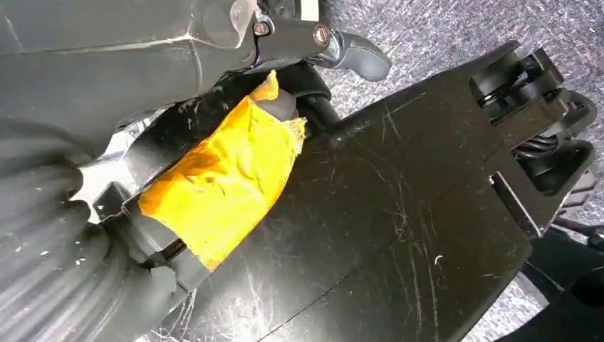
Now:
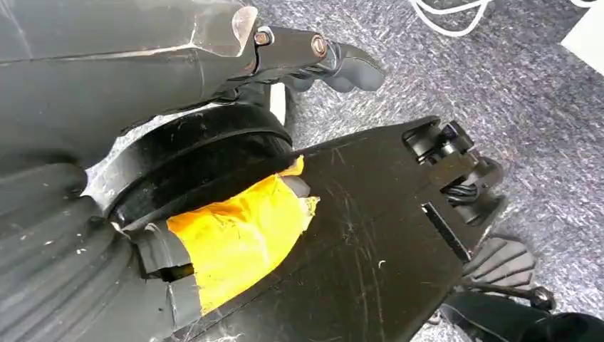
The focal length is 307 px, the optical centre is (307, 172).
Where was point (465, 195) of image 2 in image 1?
[540, 150]
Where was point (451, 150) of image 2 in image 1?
[533, 95]
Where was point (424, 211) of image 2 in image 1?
[491, 183]
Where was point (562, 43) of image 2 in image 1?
out of view
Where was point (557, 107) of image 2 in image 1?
out of view
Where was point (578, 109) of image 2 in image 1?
out of view
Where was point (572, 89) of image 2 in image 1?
out of view
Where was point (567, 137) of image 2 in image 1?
out of view
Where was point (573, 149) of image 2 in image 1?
out of view
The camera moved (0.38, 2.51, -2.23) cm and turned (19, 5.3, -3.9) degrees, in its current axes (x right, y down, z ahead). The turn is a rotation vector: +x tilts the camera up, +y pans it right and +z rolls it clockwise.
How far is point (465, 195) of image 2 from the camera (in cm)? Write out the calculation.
In image 1: (540, 150)
Lens distortion: small
Corrected for the turn = (540, 150) rotated by (-19, -5.3, 3.9) degrees = (503, 267)
Parallax in y = 267 − 195 = 72 px
Pixels from centre = 267 − 172 = 95 px
Depth = (focal length × move down − pixels from centre × move ahead) / parallax = (307 × 2.51 − 95 × (-2.23)) / 72 = (770.57 − (-211.85)) / 72 = 982.42 / 72 = 13.6 cm
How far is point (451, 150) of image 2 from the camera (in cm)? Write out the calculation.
In image 1: (533, 95)
Lens distortion: small
Corrected for the turn = (533, 95) rotated by (-19, -5.3, 3.9) degrees = (489, 213)
Parallax in y = 213 − 150 = 63 px
Pixels from centre = 213 − 172 = 41 px
Depth = (focal length × move down − pixels from centre × move ahead) / parallax = (307 × 2.51 − 41 × (-2.23)) / 63 = (770.57 − (-91.43)) / 63 = 862 / 63 = 13.7 cm
